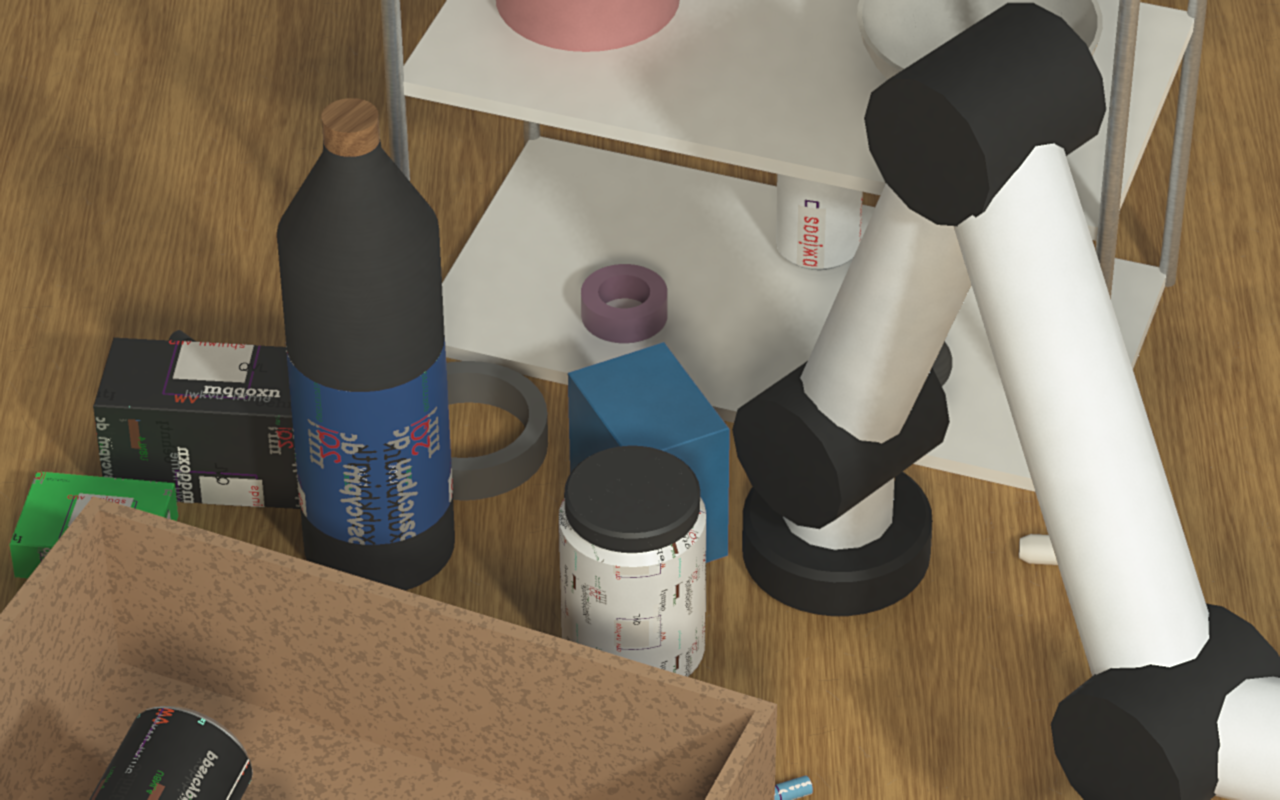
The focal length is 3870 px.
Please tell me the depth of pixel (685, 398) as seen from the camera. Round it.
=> ~2.2 metres
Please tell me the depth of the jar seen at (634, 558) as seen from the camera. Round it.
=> ~2.1 metres
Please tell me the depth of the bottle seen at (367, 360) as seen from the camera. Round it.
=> ~2.1 metres
